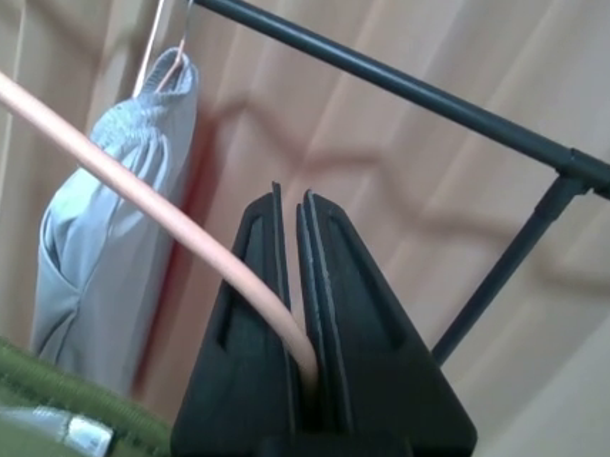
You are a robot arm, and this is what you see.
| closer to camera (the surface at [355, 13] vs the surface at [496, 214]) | the surface at [355, 13] |
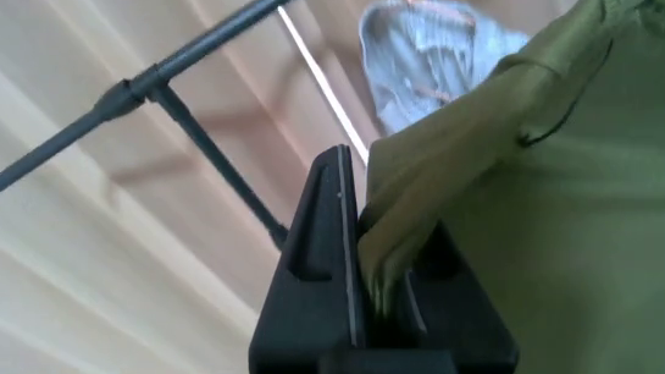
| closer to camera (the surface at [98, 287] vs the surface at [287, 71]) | the surface at [287, 71] |
